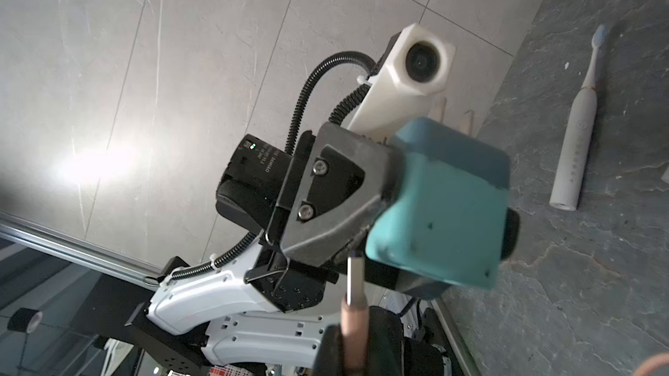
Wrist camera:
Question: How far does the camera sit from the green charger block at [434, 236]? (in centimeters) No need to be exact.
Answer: That's 9 cm.

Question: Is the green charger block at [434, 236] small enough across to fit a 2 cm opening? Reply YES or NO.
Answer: NO

